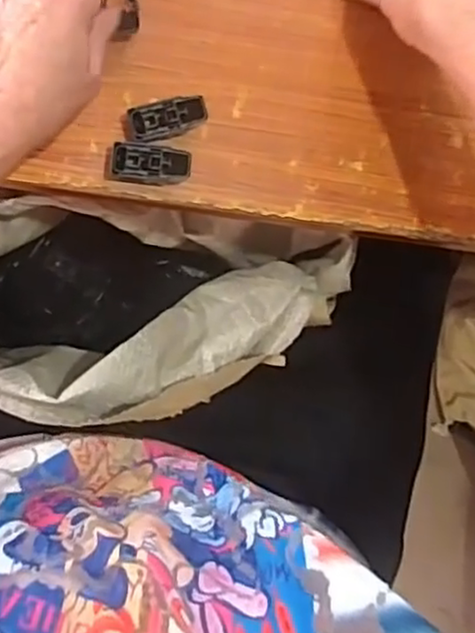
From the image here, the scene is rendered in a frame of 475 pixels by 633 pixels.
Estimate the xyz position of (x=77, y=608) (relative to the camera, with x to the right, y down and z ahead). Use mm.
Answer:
(-67, 113, 292)

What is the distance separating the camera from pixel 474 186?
0.47 m

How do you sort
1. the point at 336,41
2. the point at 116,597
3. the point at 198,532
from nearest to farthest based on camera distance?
the point at 116,597 < the point at 198,532 < the point at 336,41

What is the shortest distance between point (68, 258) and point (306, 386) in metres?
0.26

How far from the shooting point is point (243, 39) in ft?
1.39

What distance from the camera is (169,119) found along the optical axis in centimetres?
39.9

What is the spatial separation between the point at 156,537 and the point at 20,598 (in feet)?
0.21

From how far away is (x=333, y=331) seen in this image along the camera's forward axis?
60.3 cm

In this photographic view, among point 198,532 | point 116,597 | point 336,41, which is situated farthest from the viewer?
point 336,41

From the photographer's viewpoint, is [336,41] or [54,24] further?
[336,41]

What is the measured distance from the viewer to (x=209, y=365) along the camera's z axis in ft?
1.74

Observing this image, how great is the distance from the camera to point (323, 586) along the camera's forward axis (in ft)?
1.04

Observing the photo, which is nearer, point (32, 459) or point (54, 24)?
point (54, 24)

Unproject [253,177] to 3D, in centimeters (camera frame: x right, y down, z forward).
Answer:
(1.0, -9.3, 43.1)

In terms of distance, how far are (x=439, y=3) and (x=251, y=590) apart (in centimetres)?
32.2

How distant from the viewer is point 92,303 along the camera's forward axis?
64.2 cm

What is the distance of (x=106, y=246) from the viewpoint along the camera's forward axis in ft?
2.14

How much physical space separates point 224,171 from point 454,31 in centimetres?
16.0

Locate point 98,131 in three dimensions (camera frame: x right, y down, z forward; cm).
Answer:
(-9.0, -11.9, 40.3)

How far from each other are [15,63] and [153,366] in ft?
0.86

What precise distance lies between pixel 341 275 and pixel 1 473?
30.5 cm

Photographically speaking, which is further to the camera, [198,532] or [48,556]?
[198,532]

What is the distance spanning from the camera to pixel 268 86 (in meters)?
0.43
